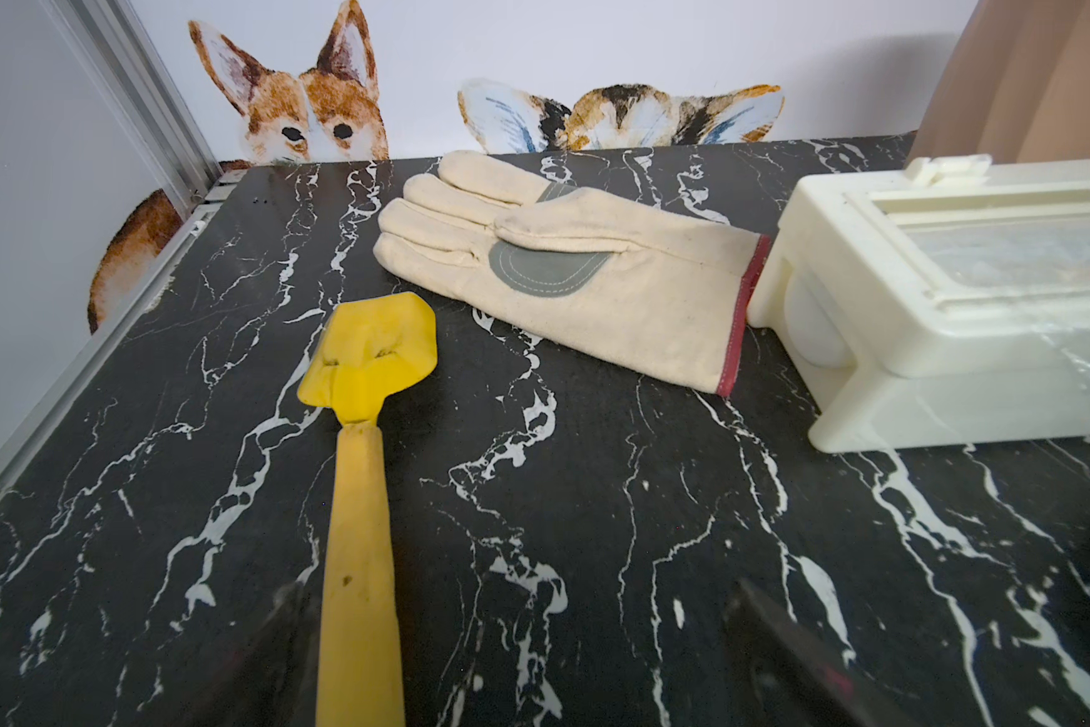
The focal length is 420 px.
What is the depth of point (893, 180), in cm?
17.7
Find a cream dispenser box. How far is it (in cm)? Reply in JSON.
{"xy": [973, 293], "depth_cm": 13.3}
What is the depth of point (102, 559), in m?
0.168
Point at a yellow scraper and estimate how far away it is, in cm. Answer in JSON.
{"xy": [361, 520], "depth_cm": 14.6}
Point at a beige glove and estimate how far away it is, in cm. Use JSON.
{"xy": [582, 279], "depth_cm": 25.3}
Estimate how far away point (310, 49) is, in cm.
34.6
